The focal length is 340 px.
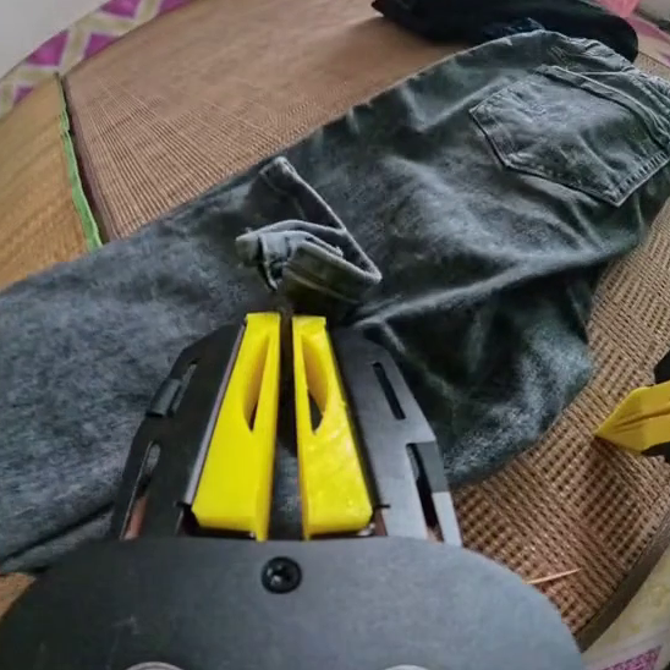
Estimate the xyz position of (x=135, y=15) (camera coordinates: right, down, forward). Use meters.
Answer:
(-0.905, -1.524, 1.008)

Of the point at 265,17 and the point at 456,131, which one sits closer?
the point at 456,131

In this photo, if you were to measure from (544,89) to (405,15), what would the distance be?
33.4 cm

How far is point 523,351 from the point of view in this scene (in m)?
0.19

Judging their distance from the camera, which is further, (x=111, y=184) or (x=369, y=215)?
(x=111, y=184)

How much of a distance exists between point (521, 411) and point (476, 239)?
12.0 cm

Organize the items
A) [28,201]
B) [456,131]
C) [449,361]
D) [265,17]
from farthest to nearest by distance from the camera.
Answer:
[265,17], [28,201], [456,131], [449,361]

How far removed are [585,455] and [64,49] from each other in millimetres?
2090

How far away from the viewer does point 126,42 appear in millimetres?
895

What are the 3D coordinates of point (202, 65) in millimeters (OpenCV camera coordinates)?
(-258, -553, 539)

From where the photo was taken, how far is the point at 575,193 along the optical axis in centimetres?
22.9

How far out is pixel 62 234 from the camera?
34.6 centimetres

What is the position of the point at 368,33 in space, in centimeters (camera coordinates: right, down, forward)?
(8.1, -54.5, 48.5)

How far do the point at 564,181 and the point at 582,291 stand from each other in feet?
0.31

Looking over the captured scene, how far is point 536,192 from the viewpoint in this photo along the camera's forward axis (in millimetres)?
239

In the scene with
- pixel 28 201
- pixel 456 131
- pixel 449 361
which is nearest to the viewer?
pixel 449 361

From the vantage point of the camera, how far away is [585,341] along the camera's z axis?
0.689 feet

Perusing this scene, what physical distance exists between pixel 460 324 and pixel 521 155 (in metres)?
0.18

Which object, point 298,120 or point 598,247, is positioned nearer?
point 598,247

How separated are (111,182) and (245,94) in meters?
0.24

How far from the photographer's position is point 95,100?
1.951ft

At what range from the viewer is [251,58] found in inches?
19.92

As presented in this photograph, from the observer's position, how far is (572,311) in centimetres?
21.3
